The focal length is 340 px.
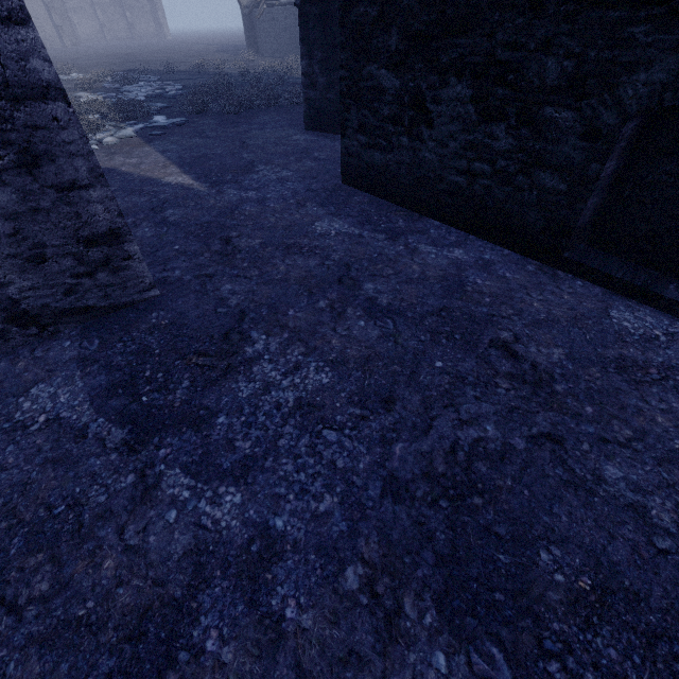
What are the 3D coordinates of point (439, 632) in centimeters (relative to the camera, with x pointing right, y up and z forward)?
(43, -127, 146)

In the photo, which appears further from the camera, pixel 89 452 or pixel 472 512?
pixel 89 452

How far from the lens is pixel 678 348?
2666mm

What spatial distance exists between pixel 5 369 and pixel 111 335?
0.75 m

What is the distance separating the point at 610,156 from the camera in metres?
2.79

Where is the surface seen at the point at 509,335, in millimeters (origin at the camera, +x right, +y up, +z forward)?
(1411, 31, 2812)

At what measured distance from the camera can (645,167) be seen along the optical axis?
294 centimetres

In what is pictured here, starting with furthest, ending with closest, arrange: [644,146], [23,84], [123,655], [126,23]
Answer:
1. [126,23]
2. [644,146]
3. [23,84]
4. [123,655]

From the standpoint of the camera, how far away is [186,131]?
27.8 feet

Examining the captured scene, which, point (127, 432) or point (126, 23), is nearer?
point (127, 432)

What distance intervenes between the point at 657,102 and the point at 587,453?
2.55 metres

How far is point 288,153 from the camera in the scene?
6.84 metres

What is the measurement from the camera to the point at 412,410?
7.54 ft

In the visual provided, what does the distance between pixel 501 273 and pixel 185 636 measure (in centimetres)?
367

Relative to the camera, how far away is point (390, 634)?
1.46m

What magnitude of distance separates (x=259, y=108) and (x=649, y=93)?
10.7 metres

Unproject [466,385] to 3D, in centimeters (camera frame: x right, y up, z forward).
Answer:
(91, -33, 244)

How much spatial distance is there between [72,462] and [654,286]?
15.4 ft

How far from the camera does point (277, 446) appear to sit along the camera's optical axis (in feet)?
6.97

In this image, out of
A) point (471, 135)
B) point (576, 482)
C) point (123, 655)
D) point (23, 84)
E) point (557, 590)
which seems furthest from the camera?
point (471, 135)

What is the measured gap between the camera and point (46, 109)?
220 centimetres

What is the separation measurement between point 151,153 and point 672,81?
8068 millimetres

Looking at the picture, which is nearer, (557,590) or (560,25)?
(557,590)
